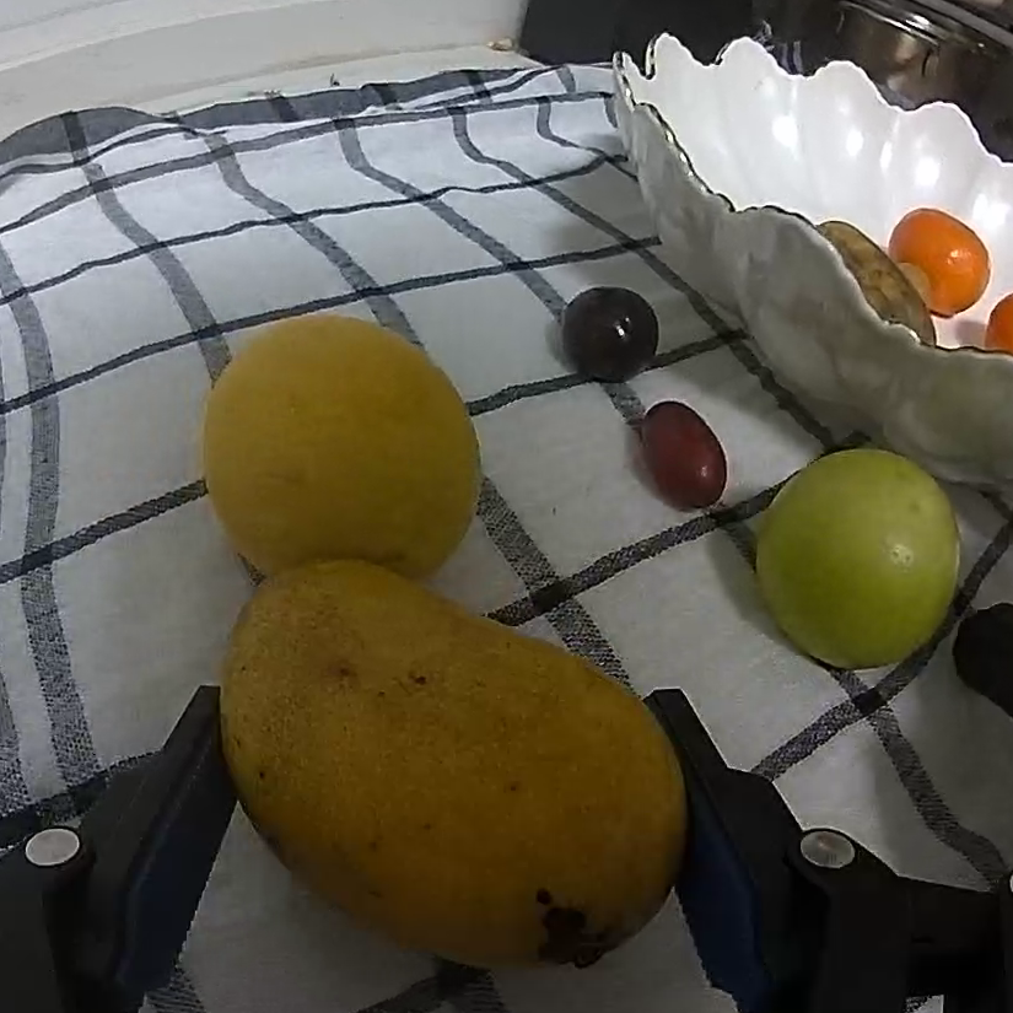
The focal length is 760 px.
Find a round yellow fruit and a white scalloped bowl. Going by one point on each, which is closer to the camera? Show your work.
Round yellow fruit: at (340, 446), depth ≈ 13.0 cm
White scalloped bowl: at (743, 152), depth ≈ 29.5 cm
Depths: 13.0 < 29.5
Answer: round yellow fruit
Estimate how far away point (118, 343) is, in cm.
21.5
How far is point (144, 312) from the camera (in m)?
0.23
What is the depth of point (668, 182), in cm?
18.9
